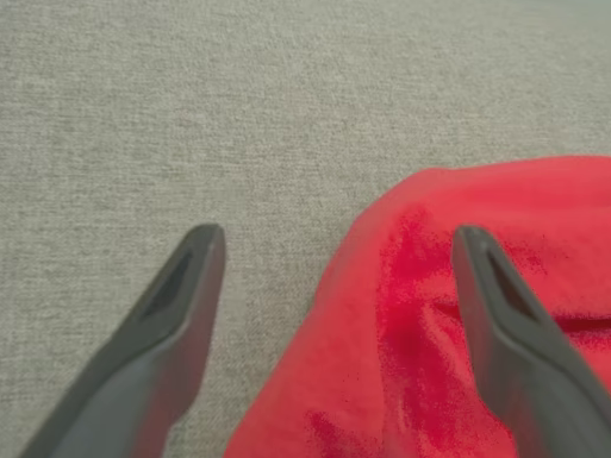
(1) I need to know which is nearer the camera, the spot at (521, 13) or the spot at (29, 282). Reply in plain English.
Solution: The spot at (29, 282), it seems.
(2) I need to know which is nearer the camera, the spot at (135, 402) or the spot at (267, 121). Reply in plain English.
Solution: The spot at (135, 402), it seems.
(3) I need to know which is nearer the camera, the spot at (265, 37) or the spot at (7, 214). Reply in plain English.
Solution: The spot at (7, 214), it seems.
